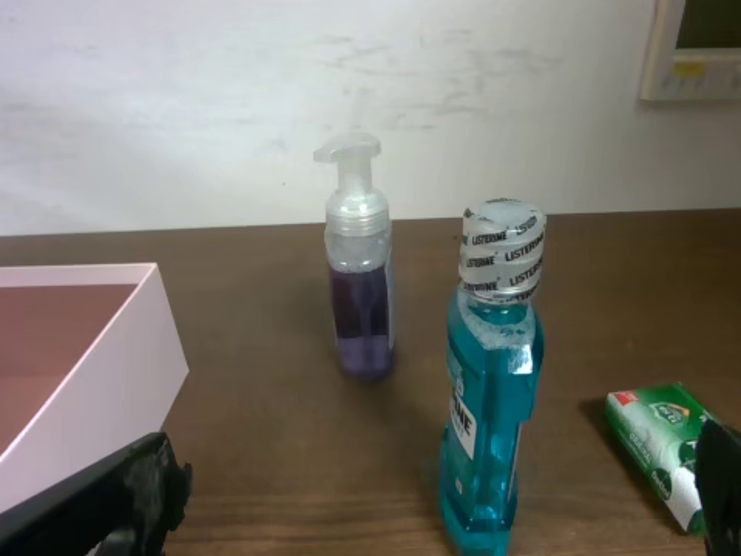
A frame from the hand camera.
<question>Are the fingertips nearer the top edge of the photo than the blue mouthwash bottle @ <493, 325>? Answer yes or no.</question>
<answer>No.</answer>
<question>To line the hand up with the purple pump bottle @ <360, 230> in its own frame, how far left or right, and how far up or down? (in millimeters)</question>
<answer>Left: 36mm, down: 34mm.</answer>
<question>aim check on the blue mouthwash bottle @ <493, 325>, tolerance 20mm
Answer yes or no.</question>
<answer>No.</answer>
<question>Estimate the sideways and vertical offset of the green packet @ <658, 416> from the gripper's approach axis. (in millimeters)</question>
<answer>Right: 142mm, down: 125mm.</answer>
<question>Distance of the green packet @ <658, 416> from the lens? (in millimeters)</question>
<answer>About 293mm.</answer>
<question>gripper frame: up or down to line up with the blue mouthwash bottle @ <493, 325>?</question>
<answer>Down.</answer>
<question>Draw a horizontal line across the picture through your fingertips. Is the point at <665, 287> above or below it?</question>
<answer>Above.</answer>
